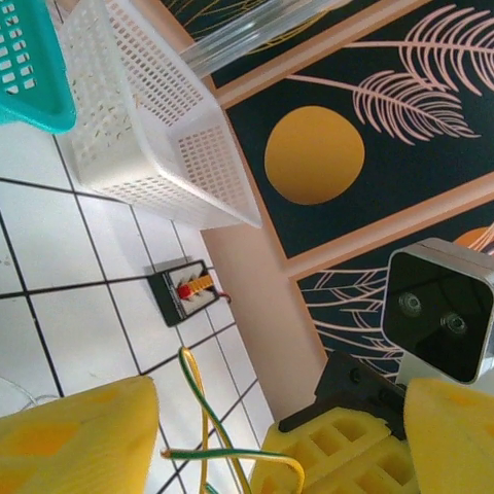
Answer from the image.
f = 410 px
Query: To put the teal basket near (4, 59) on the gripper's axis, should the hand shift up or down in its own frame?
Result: up
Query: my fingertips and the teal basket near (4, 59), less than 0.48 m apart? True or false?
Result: true
